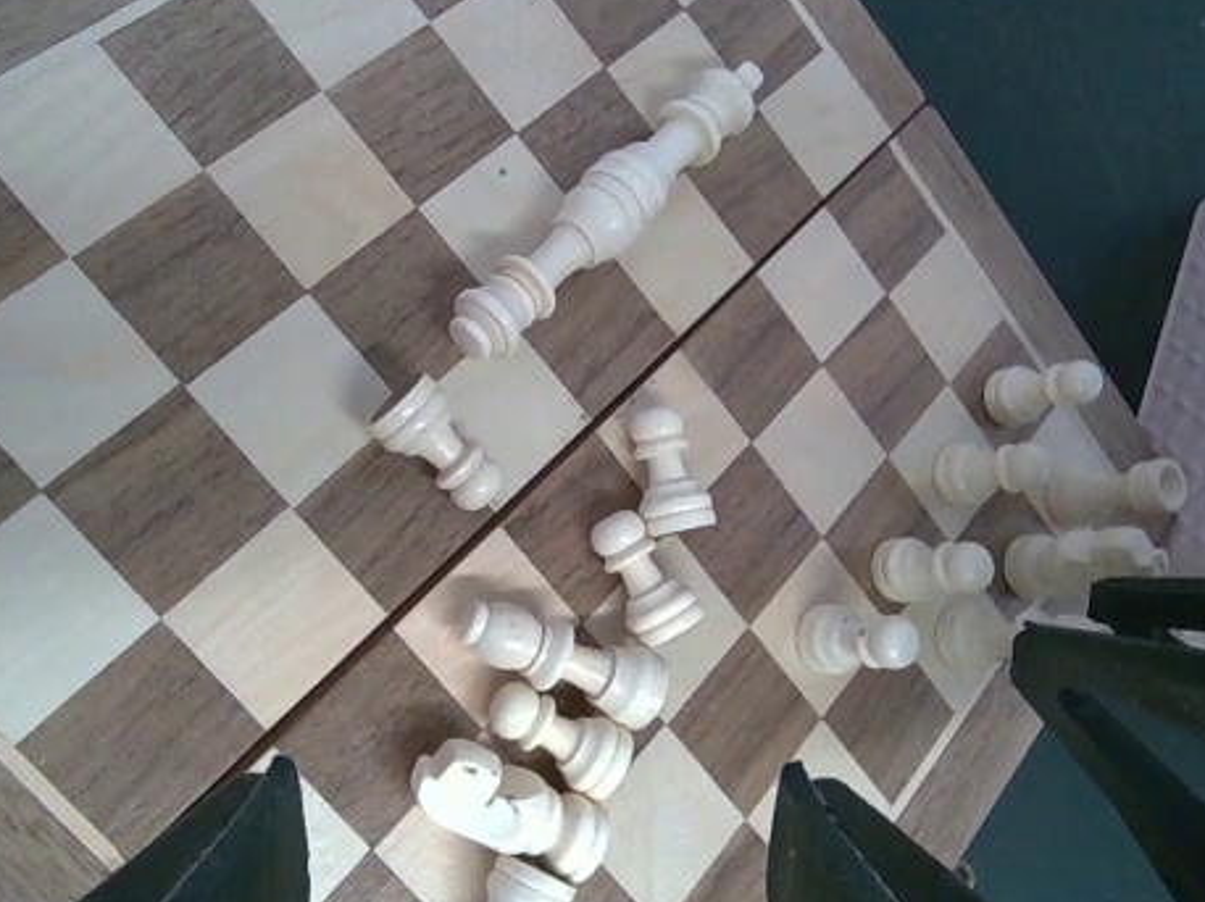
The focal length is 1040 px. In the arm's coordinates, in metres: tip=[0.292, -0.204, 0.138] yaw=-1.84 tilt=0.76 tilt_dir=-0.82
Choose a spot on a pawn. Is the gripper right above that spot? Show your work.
Pawn: at (664, 606)
Going straight down, the gripper lands at: (290, 748)
Gap right in the picture ≈ 0.071 m
Gap up in the picture ≈ 0.028 m
Picture right, in the arm's axes = (cos(yaw), sin(yaw)) = (cos(-1.84), sin(-1.84)) = (-0.266, -0.964)
Picture up, in the arm's axes = (-sin(yaw), cos(yaw)) = (0.964, -0.266)
Move = gap right × picture right + gap up × picture up = 0.071 × (-0.266, -0.964) + 0.028 × (0.964, -0.266) = (0.008, -0.076) m
Goal = tip + move = (0.292, -0.204) + (0.008, -0.076) = (0.300, -0.280) m
Distance to move = √(0.008² + (-0.076)²) = 0.076 m
Lined up (within 0.02 m)? 0.076 ≥ 0.02, so no
